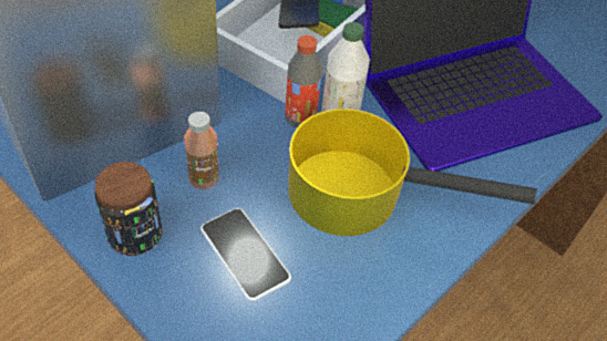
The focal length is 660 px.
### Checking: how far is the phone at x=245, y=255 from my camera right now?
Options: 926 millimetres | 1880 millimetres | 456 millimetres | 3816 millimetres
926 millimetres

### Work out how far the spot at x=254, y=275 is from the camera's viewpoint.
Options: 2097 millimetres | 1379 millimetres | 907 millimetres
907 millimetres

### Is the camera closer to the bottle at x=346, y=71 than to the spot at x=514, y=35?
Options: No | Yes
Yes

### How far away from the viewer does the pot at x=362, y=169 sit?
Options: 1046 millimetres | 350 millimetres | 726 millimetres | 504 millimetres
1046 millimetres

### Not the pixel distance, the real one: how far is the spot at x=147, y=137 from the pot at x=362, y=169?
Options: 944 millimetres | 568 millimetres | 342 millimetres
342 millimetres

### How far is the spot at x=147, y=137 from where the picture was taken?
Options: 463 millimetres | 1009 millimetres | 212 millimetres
1009 millimetres

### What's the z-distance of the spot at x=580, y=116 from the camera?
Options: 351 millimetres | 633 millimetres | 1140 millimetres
1140 millimetres

